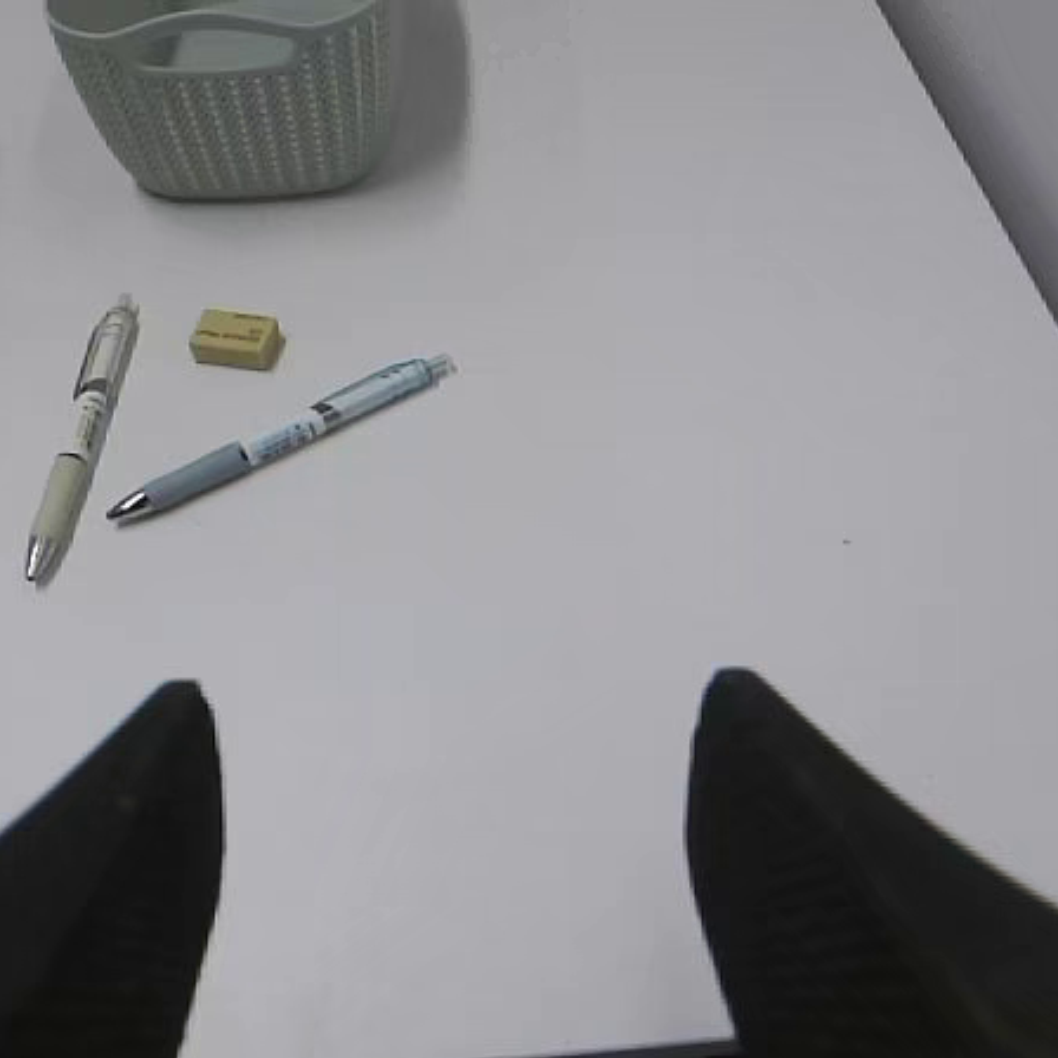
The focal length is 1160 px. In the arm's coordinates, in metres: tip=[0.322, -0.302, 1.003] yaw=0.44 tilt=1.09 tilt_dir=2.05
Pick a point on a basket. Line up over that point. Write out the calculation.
Basket: at (225, 100)
Where the gripper would land: below the picture
Gap right in the picture ≈ -0.100 m
Gap up in the picture ≈ 0.383 m
Picture right, in the arm's axes = (cos(yaw), sin(yaw)) = (cos(0.44), sin(0.44)) = (0.905, 0.426)
Picture up, in the arm's axes = (-sin(yaw), cos(yaw)) = (-0.426, 0.905)
Move = gap right × picture right + gap up × picture up = -0.100 × (0.905, 0.426) + 0.383 × (-0.426, 0.905) = (-0.254, 0.304) m
Target = tip + move = (0.322, -0.302) + (-0.254, 0.304) = (0.068, 0.002) m
Distance to move = √((-0.254)² + 0.304²) = 0.396 m
Lined up to begin with (within 0.02 m)? 0.396 ≥ 0.02, so no
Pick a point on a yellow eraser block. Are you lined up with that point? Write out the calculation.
Yellow eraser block: at (225, 341)
Where the gripper would land: below the picture
Gap right in the picture ≈ -0.103 m
Gap up in the picture ≈ 0.291 m
Picture right, in the arm's axes = (cos(yaw), sin(yaw)) = (cos(0.44), sin(0.44)) = (0.905, 0.426)
Picture up, in the arm's axes = (-sin(yaw), cos(yaw)) = (-0.426, 0.905)
Move = gap right × picture right + gap up × picture up = -0.103 × (0.905, 0.426) + 0.291 × (-0.426, 0.905) = (-0.217, 0.219) m
Target = tip + move = (0.322, -0.302) + (-0.217, 0.219) = (0.105, -0.083) m
Distance to move = √((-0.217)² + 0.219²) = 0.308 m
Lined up (within 0.02 m)? 0.308 ≥ 0.02, so no
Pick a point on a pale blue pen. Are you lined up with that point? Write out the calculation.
Pale blue pen: at (405, 379)
Where the gripper would land: below the picture
Gap right in the picture ≈ -0.031 m
Gap up in the picture ≈ 0.269 m
Picture right, in the arm's axes = (cos(yaw), sin(yaw)) = (cos(0.44), sin(0.44)) = (0.905, 0.426)
Picture up, in the arm's axes = (-sin(yaw), cos(yaw)) = (-0.426, 0.905)
Move = gap right × picture right + gap up × picture up = -0.031 × (0.905, 0.426) + 0.269 × (-0.426, 0.905) = (-0.143, 0.230) m
Target = tip + move = (0.322, -0.302) + (-0.143, 0.230) = (0.179, -0.072) m
Distance to move = √((-0.143)² + 0.230²) = 0.271 m
Lined up (within 0.02 m)? 0.271 ≥ 0.02, so no
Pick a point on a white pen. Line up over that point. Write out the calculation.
White pen: at (100, 379)
Where the gripper would land: below the picture
Gap right in the picture ≈ -0.151 m
Gap up in the picture ≈ 0.276 m
Picture right, in the arm's axes = (cos(yaw), sin(yaw)) = (cos(0.44), sin(0.44)) = (0.905, 0.426)
Picture up, in the arm's axes = (-sin(yaw), cos(yaw)) = (-0.426, 0.905)
Move = gap right × picture right + gap up × picture up = -0.151 × (0.905, 0.426) + 0.276 × (-0.426, 0.905) = (-0.254, 0.185) m
Target = tip + move = (0.322, -0.302) + (-0.254, 0.185) = (0.068, -0.117) m
Distance to move = √((-0.254)² + 0.185²) = 0.314 m
Lined up to begin with (within 0.02 m)? 0.314 ≥ 0.02, so no
